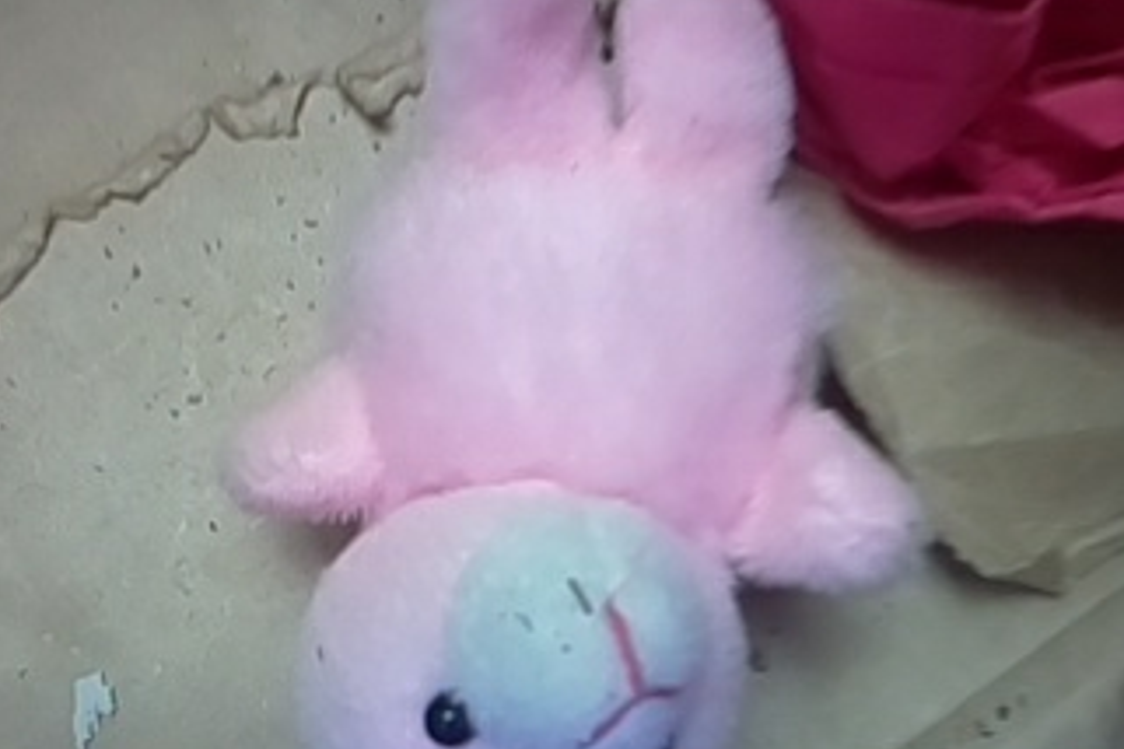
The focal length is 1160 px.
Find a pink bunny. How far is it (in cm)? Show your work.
Location: (562, 421)
Endpoints: (235, 455), (743, 664)
Apparent span = sqrt((743 - 235)^2 + (664 - 455)^2) = 549 px
True span: about 4.4 cm
Distance = focal length * true span / apparent span = 1160 * 4.4 / 549 = 9.3 cm
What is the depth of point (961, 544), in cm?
10.4
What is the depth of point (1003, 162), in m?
0.095
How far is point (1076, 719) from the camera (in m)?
0.103
